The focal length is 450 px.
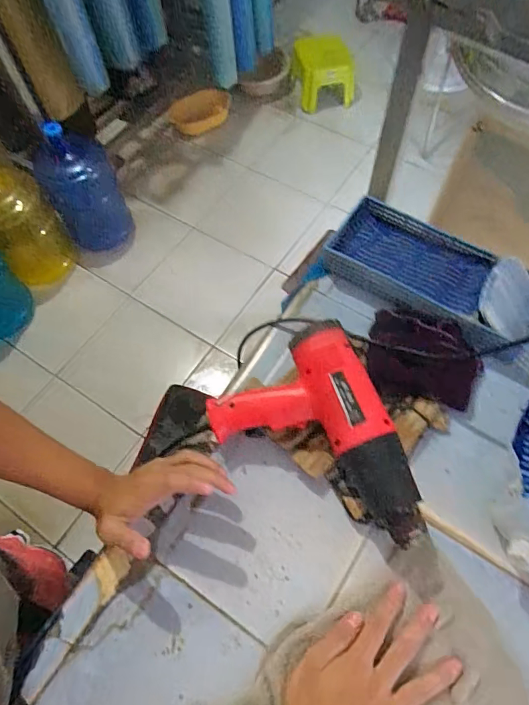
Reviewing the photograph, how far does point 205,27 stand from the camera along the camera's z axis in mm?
2033

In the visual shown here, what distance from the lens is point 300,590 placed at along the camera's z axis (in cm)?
48.1

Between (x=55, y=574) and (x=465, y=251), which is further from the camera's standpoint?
(x=55, y=574)

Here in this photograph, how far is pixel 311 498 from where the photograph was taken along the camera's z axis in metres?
0.522

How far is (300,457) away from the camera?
1.716 feet

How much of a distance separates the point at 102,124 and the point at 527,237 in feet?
5.662

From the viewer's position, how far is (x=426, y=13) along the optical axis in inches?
27.97

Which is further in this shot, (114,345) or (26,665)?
(114,345)

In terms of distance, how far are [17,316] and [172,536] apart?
4.406 ft

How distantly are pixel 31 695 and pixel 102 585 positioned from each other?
0.363ft

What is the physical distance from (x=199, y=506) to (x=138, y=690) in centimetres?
18.0

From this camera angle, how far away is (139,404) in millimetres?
1638

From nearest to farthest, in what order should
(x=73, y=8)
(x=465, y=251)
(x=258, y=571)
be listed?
(x=258, y=571) < (x=465, y=251) < (x=73, y=8)

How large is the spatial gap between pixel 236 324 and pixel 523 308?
110.3 centimetres

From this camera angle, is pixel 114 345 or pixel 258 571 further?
pixel 114 345

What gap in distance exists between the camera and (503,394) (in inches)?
23.11

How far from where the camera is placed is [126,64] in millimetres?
1660

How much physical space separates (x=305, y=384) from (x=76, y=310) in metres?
1.425

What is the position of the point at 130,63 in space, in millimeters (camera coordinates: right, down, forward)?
(-496, -1072, 1672)

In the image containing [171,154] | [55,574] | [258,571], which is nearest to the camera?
[258,571]

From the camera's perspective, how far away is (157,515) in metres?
0.513

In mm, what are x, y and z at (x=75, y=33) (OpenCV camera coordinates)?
(-637, -1075, 1518)

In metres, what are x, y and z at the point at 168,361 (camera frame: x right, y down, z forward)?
(-0.354, 0.033, 1.659)
